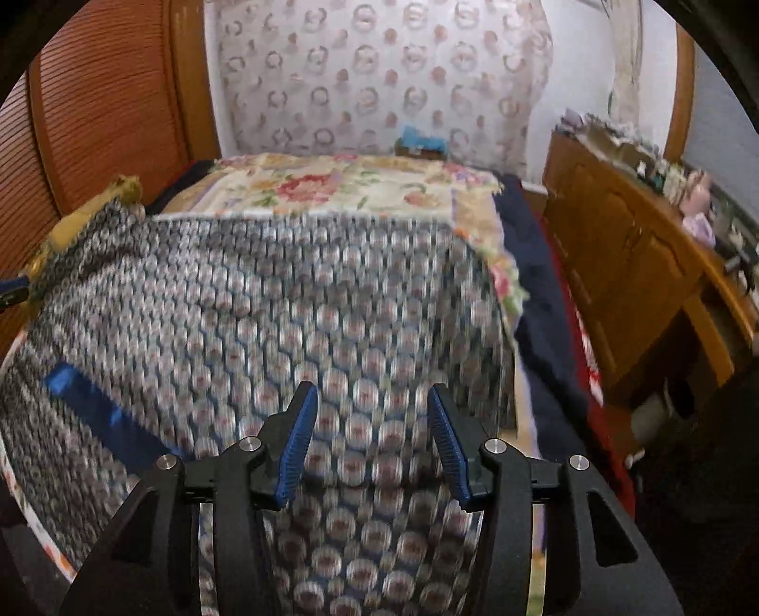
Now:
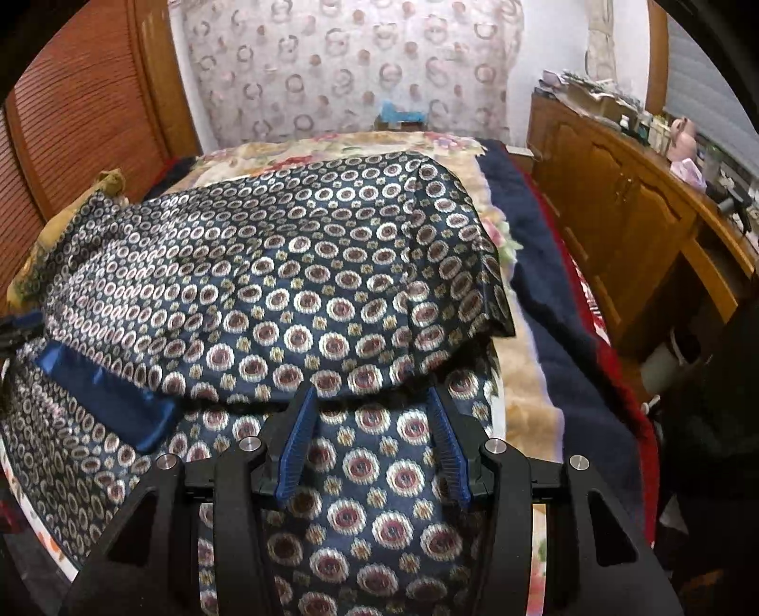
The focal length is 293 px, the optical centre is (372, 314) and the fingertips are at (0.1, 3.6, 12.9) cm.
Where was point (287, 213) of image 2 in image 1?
[314, 273]
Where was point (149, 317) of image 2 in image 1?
[171, 365]
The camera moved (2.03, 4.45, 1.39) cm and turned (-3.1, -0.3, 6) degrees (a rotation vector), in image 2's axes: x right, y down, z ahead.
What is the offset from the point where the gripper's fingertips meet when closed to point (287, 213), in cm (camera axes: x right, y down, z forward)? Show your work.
Match in image 1: (314, 273)
Lens distortion: too large to triangulate
Depth by eye ≈ 21.9 cm
Right of the camera ≈ -6.9 cm
Down from the camera ≈ -8.1 cm
From the fingertips = (right, down, depth) - fingertips = (-6.9, -8.1, 21.9) - (0.1, 3.6, 12.9) = (-7.0, -11.7, 9.0) cm
If I closed now, would that point be between the fingertips? no
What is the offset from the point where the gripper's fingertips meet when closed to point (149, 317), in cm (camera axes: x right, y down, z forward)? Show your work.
Match in image 1: (171, 365)
Lens distortion: too large to triangulate
Depth by eye ≈ 16.3 cm
Right of the camera ≈ -15.9 cm
Down from the camera ≈ 0.3 cm
From the fingertips = (right, down, depth) - fingertips = (-15.9, 0.3, 16.3) - (0.1, 3.6, 12.9) = (-16.0, -3.3, 3.4) cm
If I closed now, would that point be between the fingertips? no
